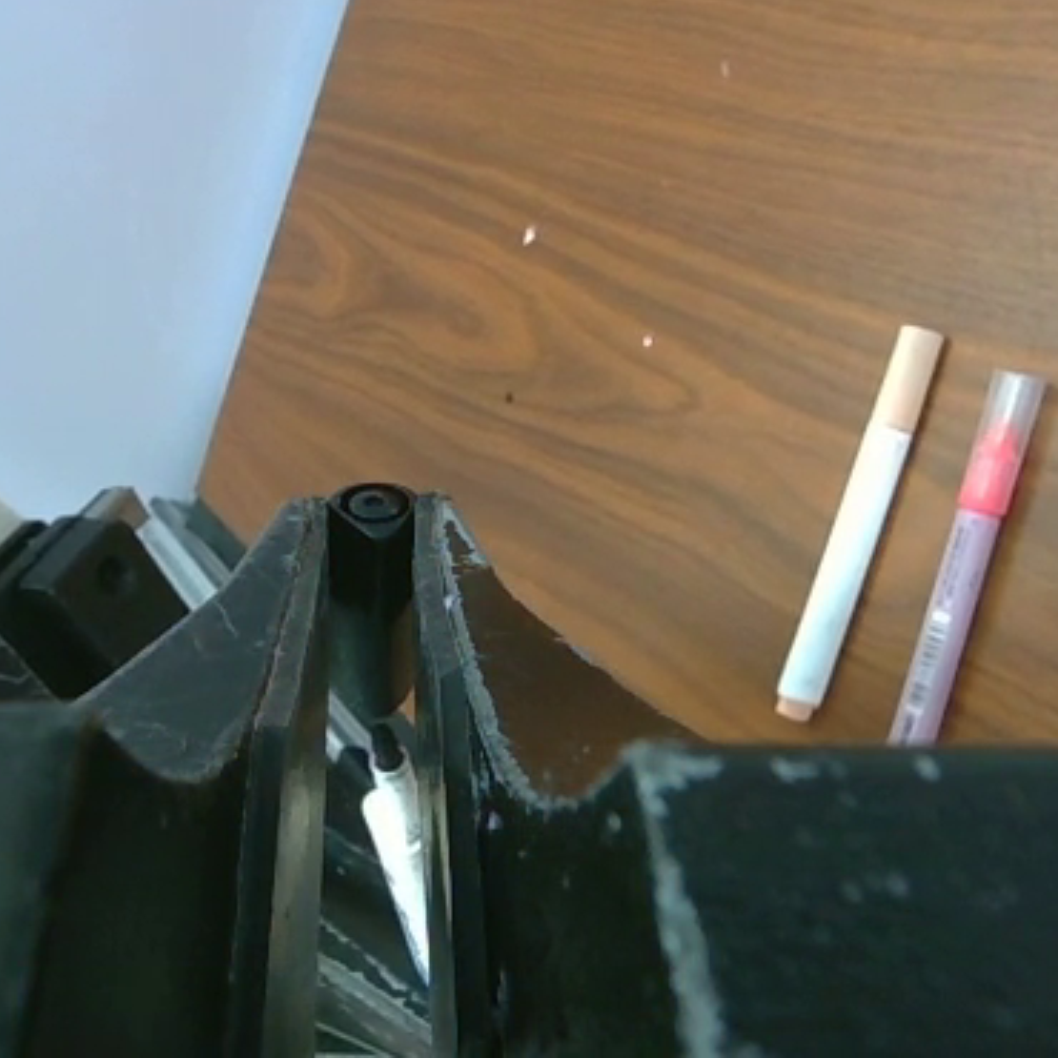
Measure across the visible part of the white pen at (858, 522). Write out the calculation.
Actual size ≈ 12.2 cm
Edges: (791, 719), (924, 329)
Size in the image = √((924 − 791)² + (719 − 329)²) = 412 px
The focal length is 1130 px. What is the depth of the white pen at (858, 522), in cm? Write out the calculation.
Distance from the camera = focal length × actual size ÷ size in the image = 1130 × 12.2 ÷ 412 = 33.5 cm
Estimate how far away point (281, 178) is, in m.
0.688
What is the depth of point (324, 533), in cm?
12.8
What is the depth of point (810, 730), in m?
0.340
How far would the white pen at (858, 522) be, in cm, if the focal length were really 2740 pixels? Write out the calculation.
Distance from the camera = focal length × actual size ÷ size in the image = 2740 × 12.2 ÷ 412 = 81.1 cm
